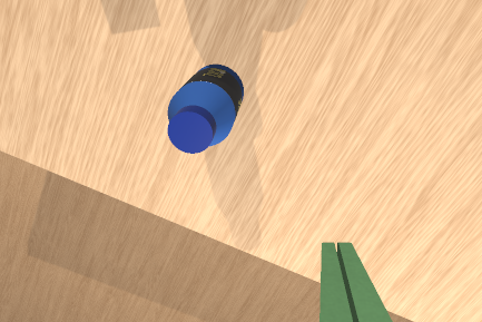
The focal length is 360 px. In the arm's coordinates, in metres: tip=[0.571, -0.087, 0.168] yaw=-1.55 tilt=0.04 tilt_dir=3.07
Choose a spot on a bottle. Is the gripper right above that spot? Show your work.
Bottle: pixel (205, 108)
Spot straight below the gripper: (299, 52)
Gap right in the image ~ -0.066 m
Gap up in the image ~ -0.021 m
Image right, in the arm's axes = (cos(yaw), sin(yaw)) = (cos(-1.55), sin(-1.55)) = (0.021, -1.000)
Image up, in the arm's axes = (-sin(yaw), cos(yaw)) = (1.000, 0.021)
Move = gap right * image right + gap up * image up = -0.066 * (0.021, -1.000) + (-0.021) * (1.000, 0.021) = (-0.022, 0.066) m
New position = tip + move = (0.571, -0.087) + (-0.022, 0.066) = (0.549, -0.021) m
Length of the move = sqrt((-0.022)**2 + 0.066**2) = 0.070 m
Lined up (within 0.02 m)? 0.070 >= 0.02, so no
